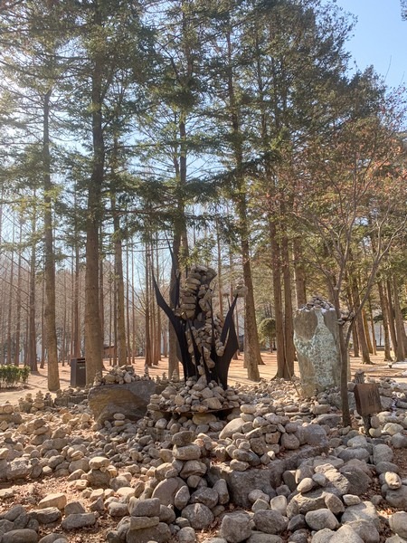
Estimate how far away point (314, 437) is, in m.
3.745
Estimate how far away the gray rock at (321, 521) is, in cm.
249.8
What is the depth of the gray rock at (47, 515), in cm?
287.1
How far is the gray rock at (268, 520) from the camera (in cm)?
260.0
